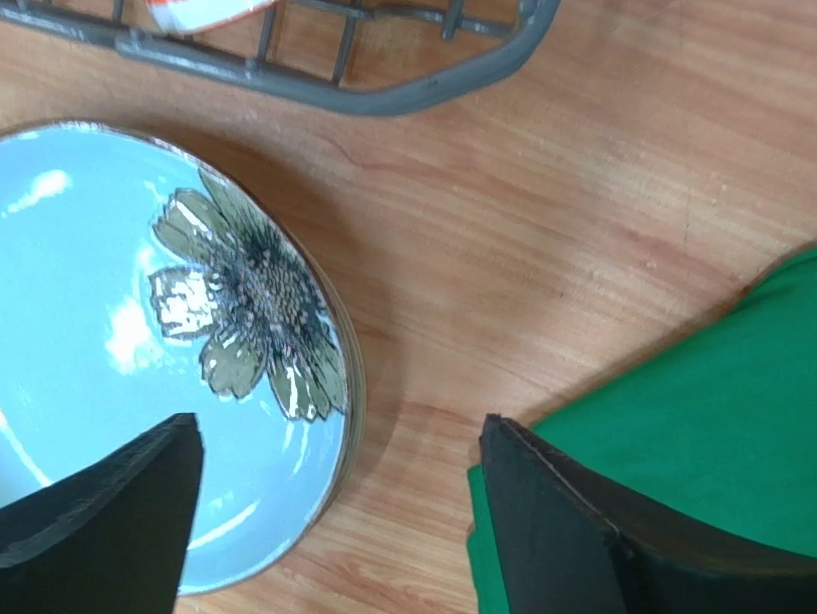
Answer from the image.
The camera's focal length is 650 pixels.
[request] To centre the green cloth at [800, 427] in the next shot, should the wrist yaw left or right?
[reply] right
[request] If one arm comes in from the left edge of the photo and another from the right, which arm is farther from the green cloth at [800, 427], right or left?
[reply] left
[request] Which half of the photo would a careless crop have to discard to lose the blue plate at [113, 301], left or right?
[reply] left
